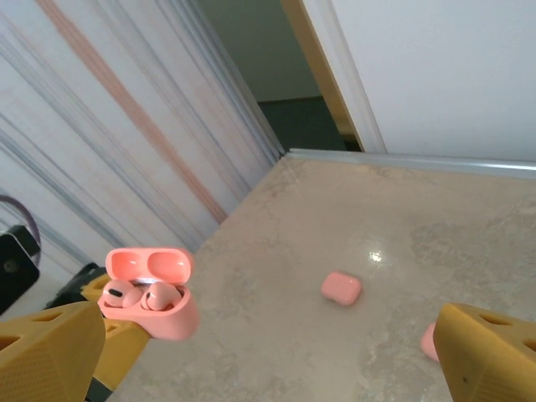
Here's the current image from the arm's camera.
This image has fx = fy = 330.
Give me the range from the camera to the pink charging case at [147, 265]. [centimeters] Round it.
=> 19 cm
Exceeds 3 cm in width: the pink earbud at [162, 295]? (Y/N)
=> N
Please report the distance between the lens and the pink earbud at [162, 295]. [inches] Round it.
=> 7 in
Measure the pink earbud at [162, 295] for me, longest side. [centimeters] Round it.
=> 2 cm
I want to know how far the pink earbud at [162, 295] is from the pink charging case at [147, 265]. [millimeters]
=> 25 mm
